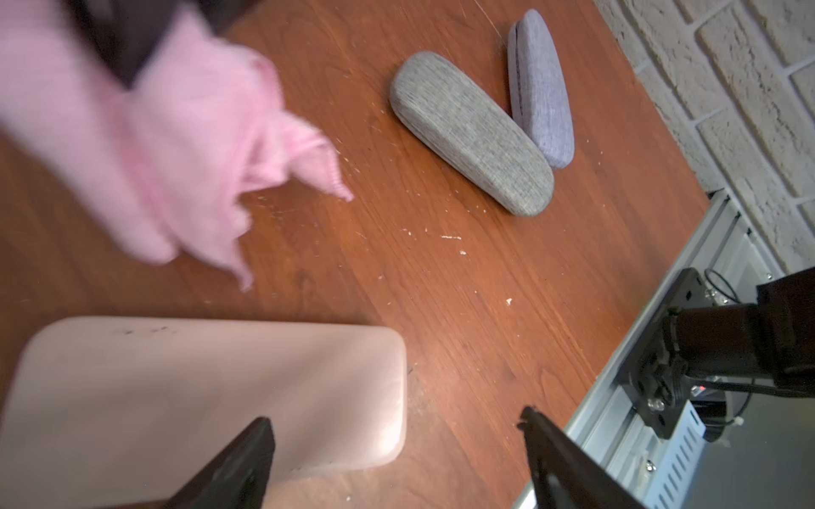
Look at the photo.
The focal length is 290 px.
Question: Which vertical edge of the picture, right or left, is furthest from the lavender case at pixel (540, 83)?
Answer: Left

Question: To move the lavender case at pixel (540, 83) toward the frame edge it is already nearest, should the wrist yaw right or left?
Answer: Left

